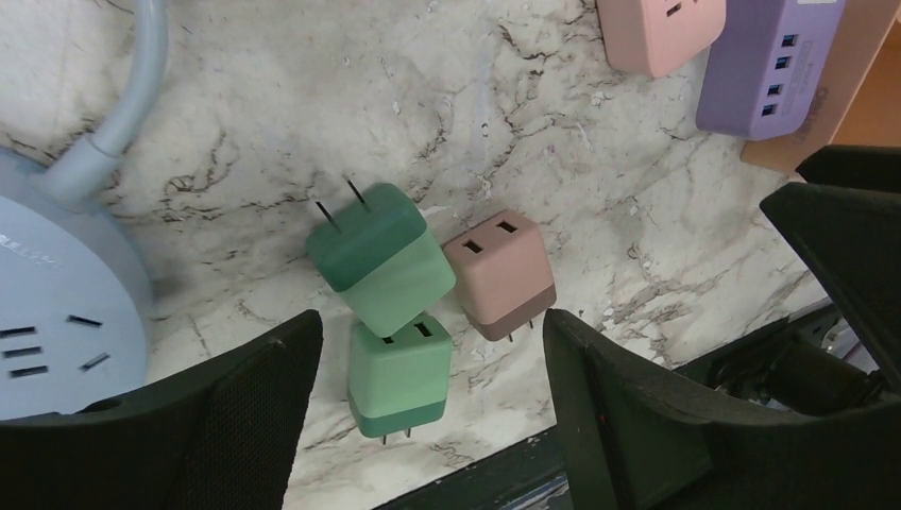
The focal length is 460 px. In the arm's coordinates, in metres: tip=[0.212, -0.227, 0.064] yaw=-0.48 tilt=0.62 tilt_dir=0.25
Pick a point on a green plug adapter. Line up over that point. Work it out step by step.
Green plug adapter: pixel (376, 255)
Where the gripper would land: (398, 280)
Gap right in the image ≈ -0.007 m
Gap up in the image ≈ 0.012 m
Image right, in the arm's axes = (cos(yaw), sin(yaw)) = (cos(-0.48), sin(-0.48)) = (0.887, -0.462)
Image up, in the arm's axes = (-sin(yaw), cos(yaw)) = (0.462, 0.887)
Move = gap right × image right + gap up × image up = -0.007 × (0.887, -0.462) + 0.012 × (0.462, 0.887) = (-0.001, 0.014) m
Goal = tip + move = (0.212, -0.227) + (-0.001, 0.014) = (0.211, -0.213) m
Distance to move = √((-0.001)² + 0.014²) = 0.014 m
Already lined up (within 0.02 m)? 0.014 < 0.02, so yes
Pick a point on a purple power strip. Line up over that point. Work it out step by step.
Purple power strip: pixel (770, 47)
Where the gripper would land: (398, 280)
Gap right in the image ≈ 0.185 m
Gap up in the image ≈ 0.078 m
Image right, in the arm's axes = (cos(yaw), sin(yaw)) = (cos(-0.48), sin(-0.48)) = (0.887, -0.462)
Image up, in the arm's axes = (-sin(yaw), cos(yaw)) = (0.462, 0.887)
Move = gap right × image right + gap up × image up = 0.185 × (0.887, -0.462) + 0.078 × (0.462, 0.887) = (0.200, -0.016) m
Goal = tip + move = (0.212, -0.227) + (0.200, -0.016) = (0.412, -0.243) m
Distance to move = √(0.200² + (-0.016)²) = 0.201 m
Already lined up (within 0.02 m)? 0.201 ≥ 0.02, so no
